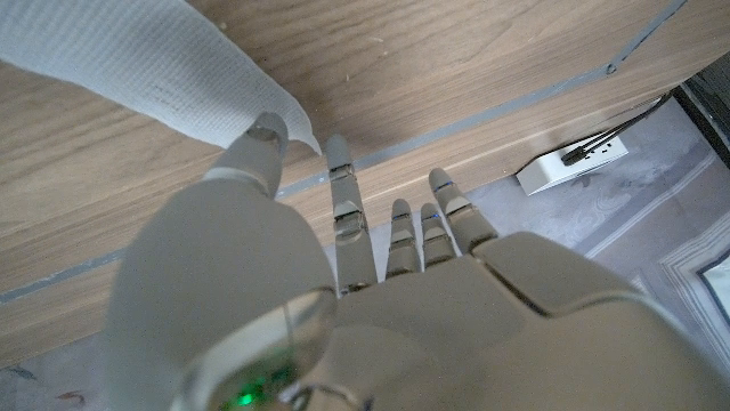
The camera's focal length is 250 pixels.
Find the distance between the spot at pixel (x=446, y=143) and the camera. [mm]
Somewhere near 253 millimetres.
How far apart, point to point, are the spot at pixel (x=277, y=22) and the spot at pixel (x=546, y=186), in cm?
My estimate is 50.9 centimetres.
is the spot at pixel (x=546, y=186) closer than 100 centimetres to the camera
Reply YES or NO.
YES
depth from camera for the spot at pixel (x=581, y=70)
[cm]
That's 21.6 centimetres.
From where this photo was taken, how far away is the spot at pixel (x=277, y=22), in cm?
The camera is 9.8 centimetres from the spot at pixel (x=277, y=22).
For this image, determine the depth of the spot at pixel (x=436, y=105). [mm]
Around 187 millimetres.
